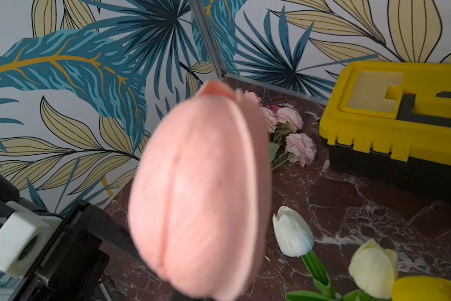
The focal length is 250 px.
I need the width of the white tulip at (293,234). Say it as you would aloud. Answer: three centimetres
Where along the depth axis is the white tulip at (293,234), counting from the camera? Say it as you would aloud. Answer: twenty-four centimetres
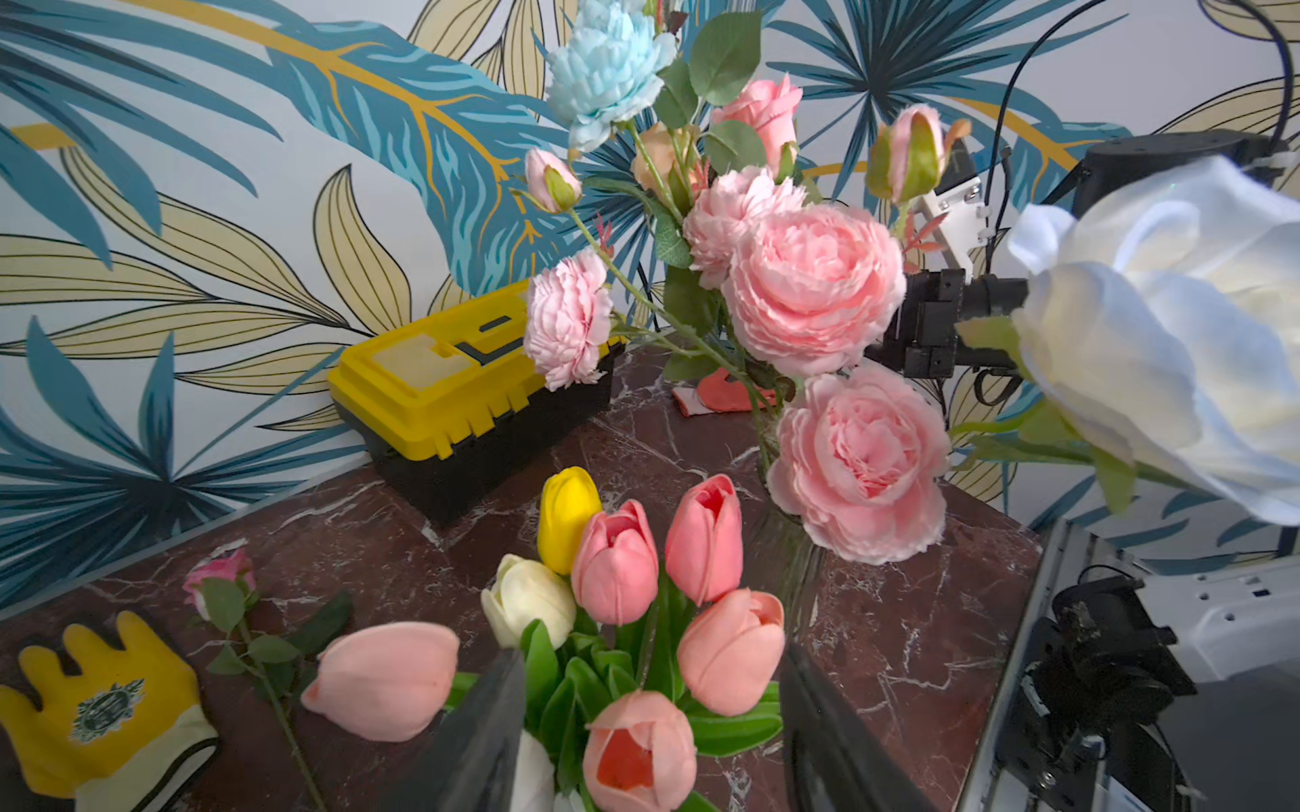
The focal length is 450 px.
Where along the depth axis is the pink carnation at (571,302), counting from the camera? Say it as you would aloud. Answer: twenty-four centimetres
